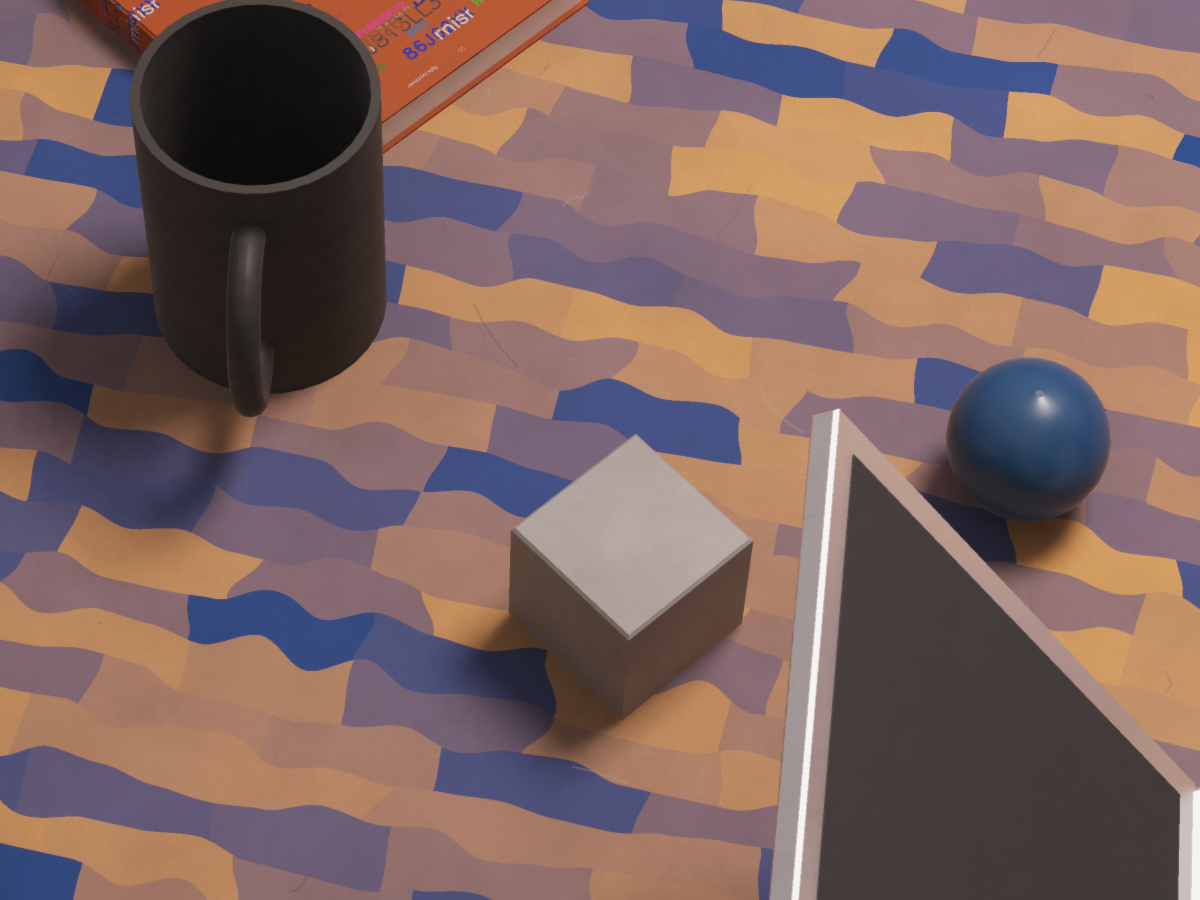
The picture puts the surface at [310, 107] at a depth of 110.0 cm.
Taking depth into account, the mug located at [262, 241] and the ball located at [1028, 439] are 23.6 cm apart.
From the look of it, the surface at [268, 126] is 111.3 cm from the camera.
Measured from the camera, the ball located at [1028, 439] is 105.8 cm away.
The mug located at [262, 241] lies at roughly 103.6 cm from the camera.
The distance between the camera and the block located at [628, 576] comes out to 102.2 cm.
